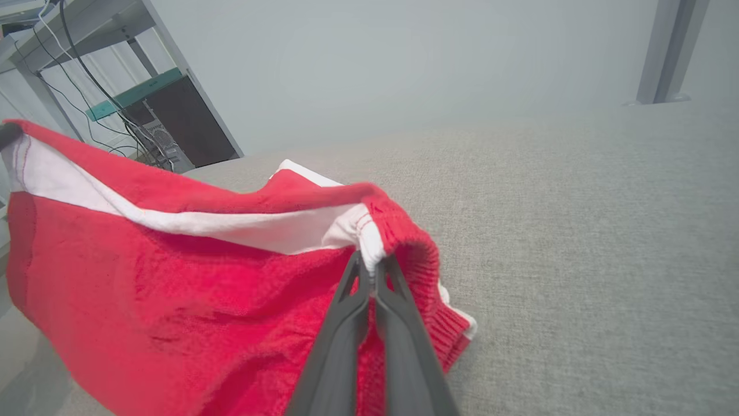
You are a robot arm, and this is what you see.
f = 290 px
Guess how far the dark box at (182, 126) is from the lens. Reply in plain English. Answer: The depth is 111.9cm.
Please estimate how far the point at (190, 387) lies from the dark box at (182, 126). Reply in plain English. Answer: Close to 124.2cm.
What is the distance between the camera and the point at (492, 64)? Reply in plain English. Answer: Approximately 50.6cm.
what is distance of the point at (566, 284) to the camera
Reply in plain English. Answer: It's 15.0cm away.
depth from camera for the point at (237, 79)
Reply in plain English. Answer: 67.0cm from the camera.
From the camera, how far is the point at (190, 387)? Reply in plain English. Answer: Maybe 14.8cm.
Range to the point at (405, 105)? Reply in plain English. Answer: Somewhere near 60.2cm.
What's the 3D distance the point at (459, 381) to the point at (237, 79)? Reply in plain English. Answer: I'd say 75.3cm.
